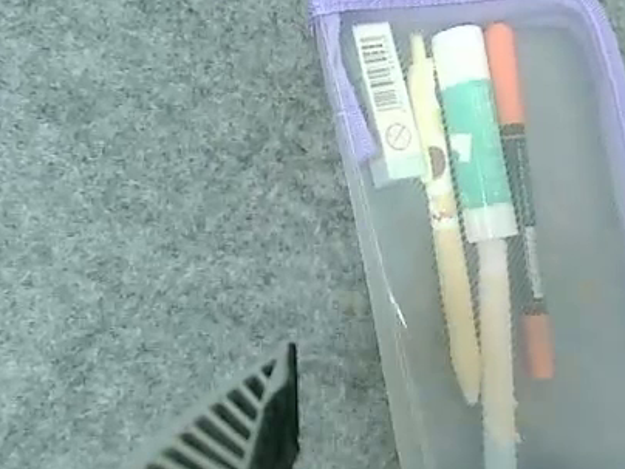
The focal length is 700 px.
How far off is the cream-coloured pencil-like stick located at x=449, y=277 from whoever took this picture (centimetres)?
26.9 cm
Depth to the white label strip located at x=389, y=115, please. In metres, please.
0.269 m
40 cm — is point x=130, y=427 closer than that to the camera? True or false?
true
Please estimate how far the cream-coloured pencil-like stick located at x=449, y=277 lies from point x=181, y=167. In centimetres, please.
10.9 cm
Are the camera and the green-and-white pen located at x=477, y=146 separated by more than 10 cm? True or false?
true
